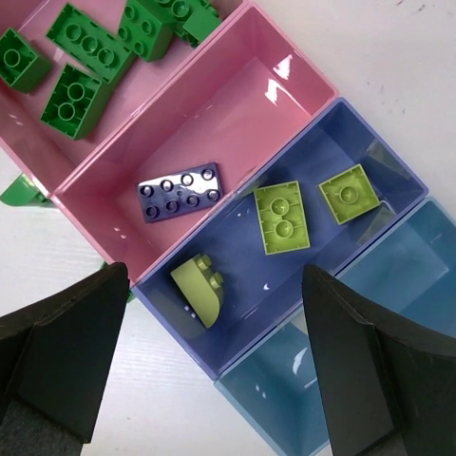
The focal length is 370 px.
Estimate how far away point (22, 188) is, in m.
0.270
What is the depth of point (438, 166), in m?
0.273
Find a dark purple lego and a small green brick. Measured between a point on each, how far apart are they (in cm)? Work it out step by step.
Dark purple lego: pixel (167, 197), depth ~ 27.7 cm
Small green brick: pixel (22, 66), depth ~ 27.5 cm
Difference in the image plane ~ 14.6 cm
Depth difference = 27.7 - 27.5 = 0.2 cm
Total distance = sqrt(difference in the image plane**2 + depth difference**2) = sqrt(14.6**2 + 0.2**2) = 14.6 cm
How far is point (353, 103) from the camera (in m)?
0.276
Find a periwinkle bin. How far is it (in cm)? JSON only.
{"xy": [262, 282], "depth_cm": 28.2}
